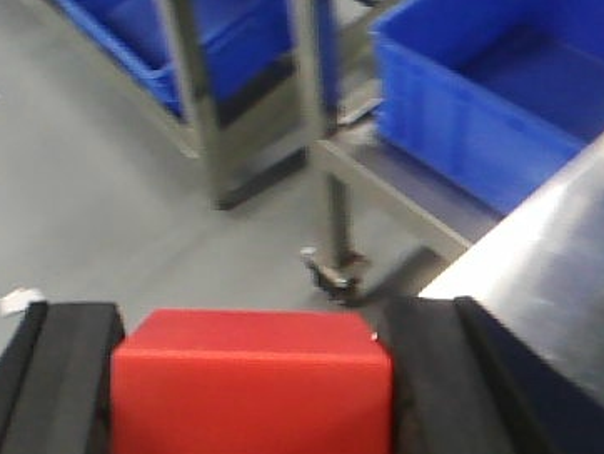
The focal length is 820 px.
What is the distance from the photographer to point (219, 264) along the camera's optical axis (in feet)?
4.59

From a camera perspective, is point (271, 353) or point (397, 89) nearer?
point (271, 353)

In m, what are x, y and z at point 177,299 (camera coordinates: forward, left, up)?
(1.365, 0.204, -0.119)

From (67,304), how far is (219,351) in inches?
1.01

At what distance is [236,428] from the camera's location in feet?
0.34

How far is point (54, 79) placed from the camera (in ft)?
5.69

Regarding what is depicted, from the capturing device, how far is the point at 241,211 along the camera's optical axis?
4.824 ft

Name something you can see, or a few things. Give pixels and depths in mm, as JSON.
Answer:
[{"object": "red cube", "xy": [252, 424], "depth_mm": 104}]

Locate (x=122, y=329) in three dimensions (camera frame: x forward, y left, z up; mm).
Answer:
(113, 24, -14)

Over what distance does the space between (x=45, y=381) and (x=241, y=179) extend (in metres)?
1.39

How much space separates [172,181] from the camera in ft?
4.99

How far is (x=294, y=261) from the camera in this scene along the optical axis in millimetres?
1402

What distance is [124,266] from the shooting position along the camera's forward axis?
140.0 cm

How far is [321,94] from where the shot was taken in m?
0.99

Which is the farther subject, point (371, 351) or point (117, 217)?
point (117, 217)

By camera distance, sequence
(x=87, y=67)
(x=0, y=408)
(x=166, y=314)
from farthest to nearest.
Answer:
(x=87, y=67)
(x=166, y=314)
(x=0, y=408)

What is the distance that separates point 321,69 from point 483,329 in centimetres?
88.0

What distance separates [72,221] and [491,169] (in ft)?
2.65
